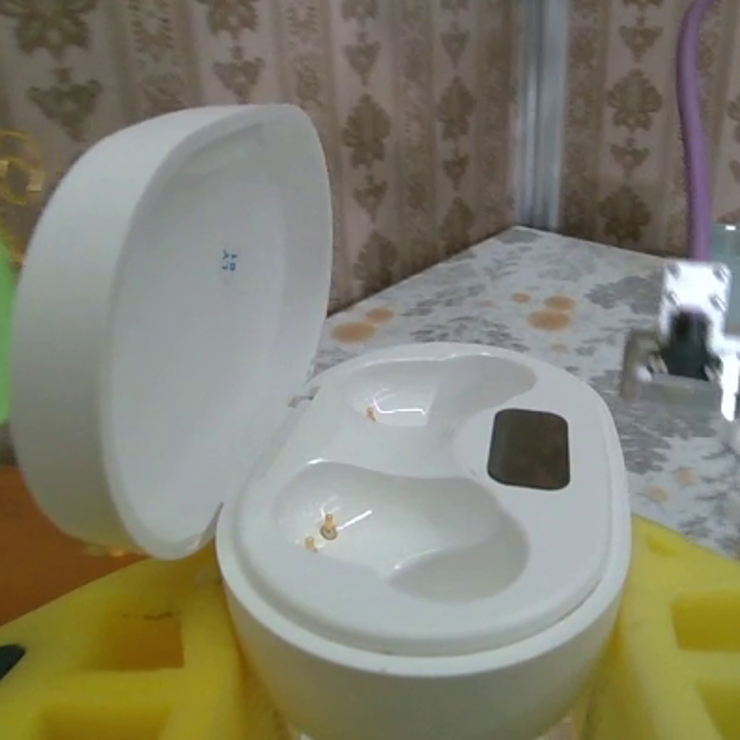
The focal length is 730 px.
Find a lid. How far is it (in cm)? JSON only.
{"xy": [172, 292], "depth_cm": 7.5}
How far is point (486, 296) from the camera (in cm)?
73.3
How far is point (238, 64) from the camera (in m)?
0.576
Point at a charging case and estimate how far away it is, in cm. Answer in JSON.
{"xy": [417, 507], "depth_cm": 6.8}
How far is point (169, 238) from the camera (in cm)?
7.4
